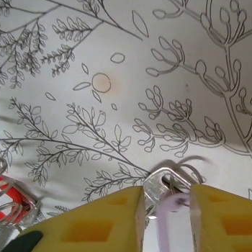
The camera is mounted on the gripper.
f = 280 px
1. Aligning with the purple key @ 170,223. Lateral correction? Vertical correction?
right 0.00 m, then down 0.04 m
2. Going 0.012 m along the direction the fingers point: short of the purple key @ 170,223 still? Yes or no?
yes
